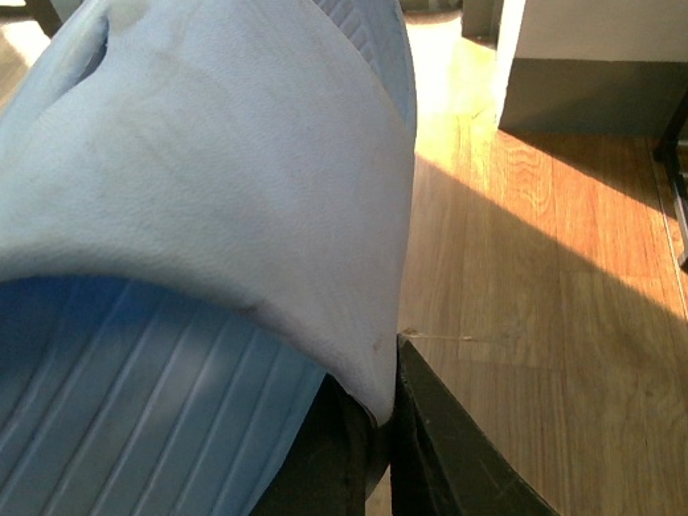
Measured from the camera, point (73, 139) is 63 millimetres away.
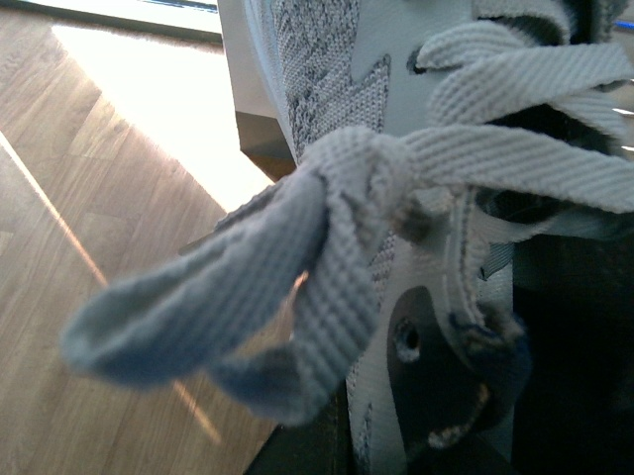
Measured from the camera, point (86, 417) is 551 millimetres away.
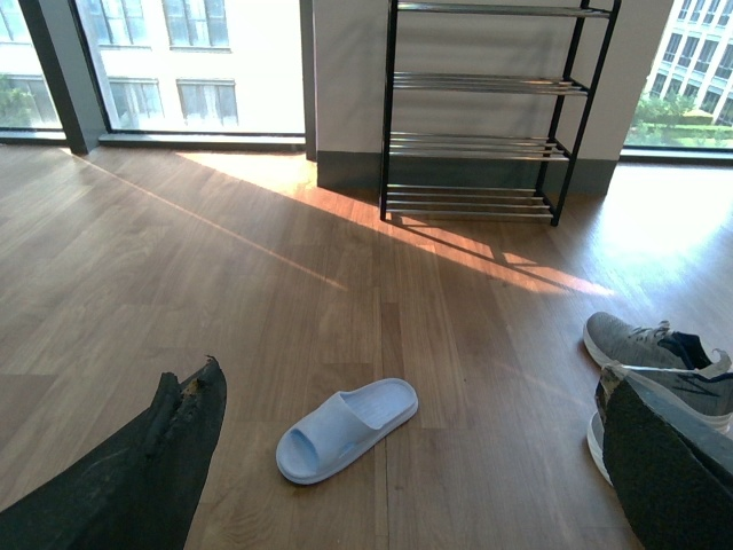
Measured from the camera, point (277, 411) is 698 millimetres away.
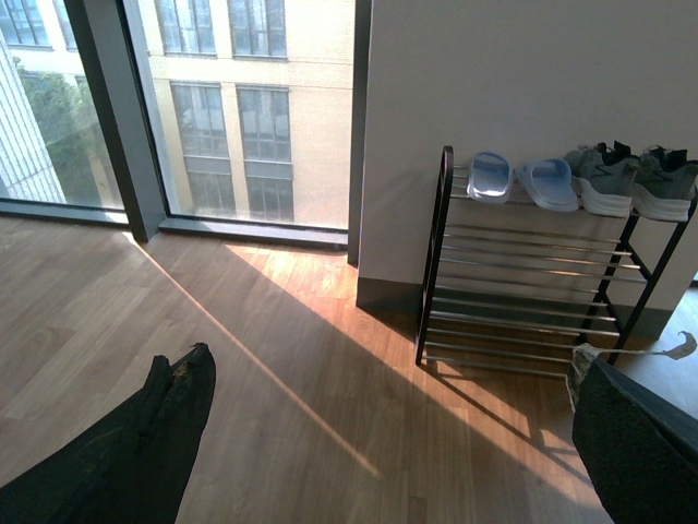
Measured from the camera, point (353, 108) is 1326 millimetres away.
